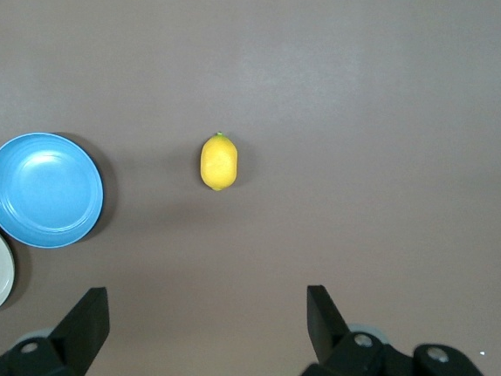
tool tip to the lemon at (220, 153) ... 35.0 cm.
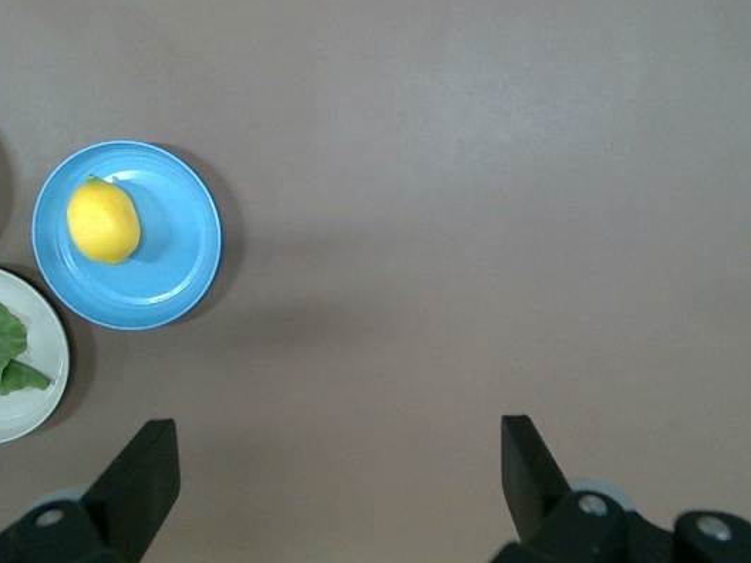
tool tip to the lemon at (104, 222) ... 44.8 cm.
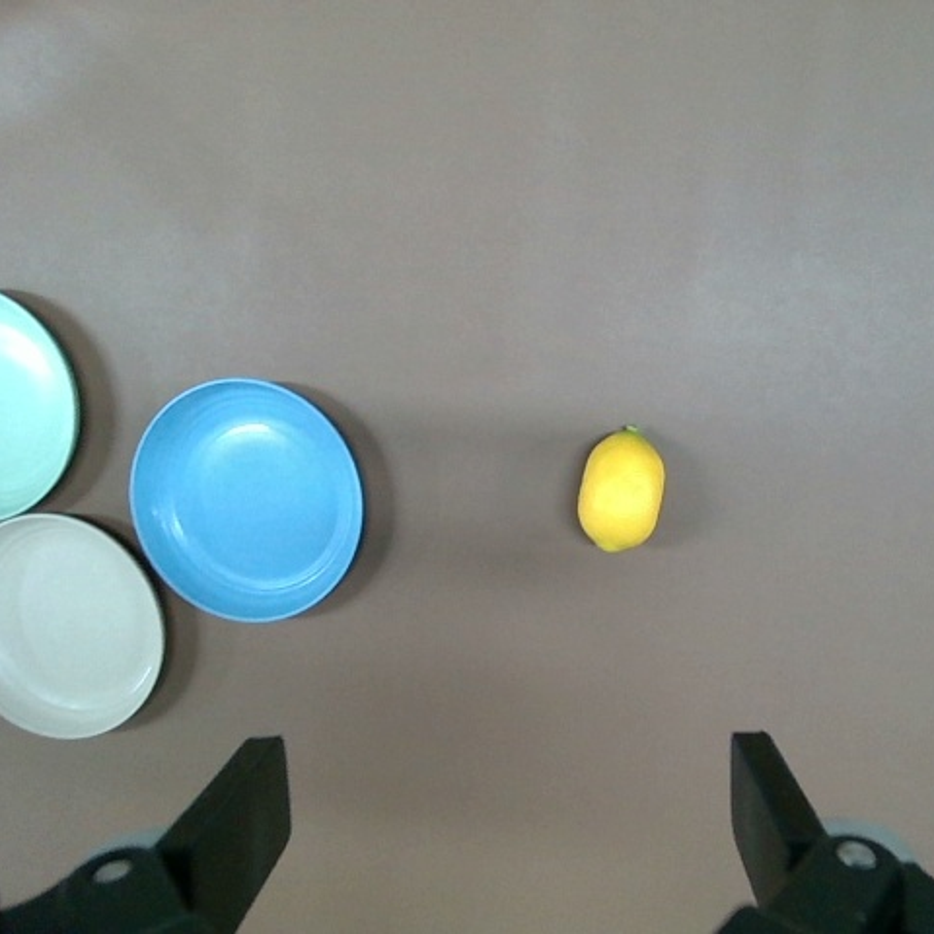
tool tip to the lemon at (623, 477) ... 35.7 cm.
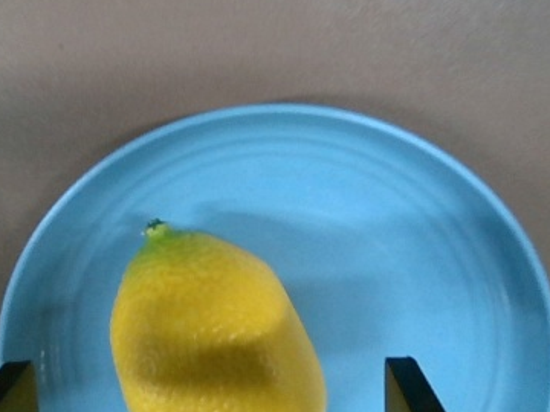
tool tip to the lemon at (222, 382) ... 0.6 cm.
